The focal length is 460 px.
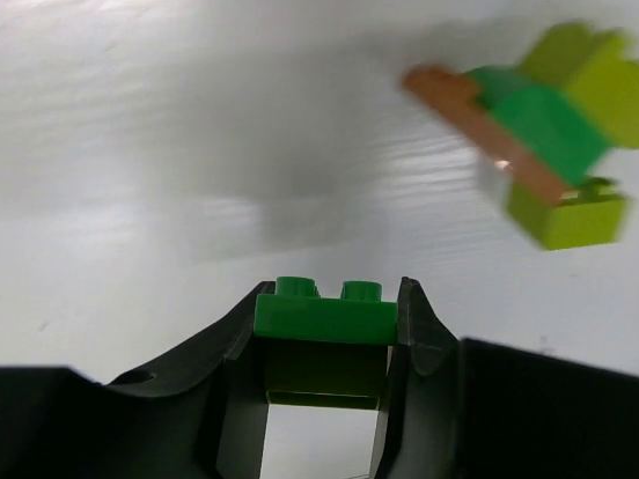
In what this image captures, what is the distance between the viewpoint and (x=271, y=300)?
0.105 metres

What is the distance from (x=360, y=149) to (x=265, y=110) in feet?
0.124

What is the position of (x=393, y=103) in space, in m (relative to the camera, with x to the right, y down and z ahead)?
(0.026, -0.049, 0.162)

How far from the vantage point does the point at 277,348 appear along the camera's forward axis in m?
0.111

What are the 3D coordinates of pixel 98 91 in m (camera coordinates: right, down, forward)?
(-0.070, -0.047, 0.145)

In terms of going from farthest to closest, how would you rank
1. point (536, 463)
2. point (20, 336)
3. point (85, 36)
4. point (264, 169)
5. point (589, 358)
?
1. point (589, 358)
2. point (20, 336)
3. point (264, 169)
4. point (85, 36)
5. point (536, 463)

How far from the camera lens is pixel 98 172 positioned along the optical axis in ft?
0.521

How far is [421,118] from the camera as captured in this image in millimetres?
167

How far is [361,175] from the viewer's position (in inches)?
6.91

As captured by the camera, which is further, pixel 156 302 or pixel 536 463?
pixel 156 302

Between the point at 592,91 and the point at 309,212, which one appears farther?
the point at 309,212

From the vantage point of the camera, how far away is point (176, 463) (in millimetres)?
61

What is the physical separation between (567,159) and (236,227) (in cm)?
12.1

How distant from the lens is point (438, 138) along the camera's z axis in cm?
17.3

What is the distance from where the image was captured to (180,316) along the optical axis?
0.197 meters

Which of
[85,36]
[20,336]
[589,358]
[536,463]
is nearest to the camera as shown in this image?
[536,463]

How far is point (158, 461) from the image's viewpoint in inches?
2.20

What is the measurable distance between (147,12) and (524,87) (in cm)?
11.6

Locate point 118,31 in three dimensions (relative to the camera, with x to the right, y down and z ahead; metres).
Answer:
(-0.060, -0.063, 0.137)

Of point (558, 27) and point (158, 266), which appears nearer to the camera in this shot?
point (558, 27)

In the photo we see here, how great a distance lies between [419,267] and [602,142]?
0.285 feet

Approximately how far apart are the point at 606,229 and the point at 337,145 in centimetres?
10.7

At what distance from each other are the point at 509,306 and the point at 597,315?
0.058m
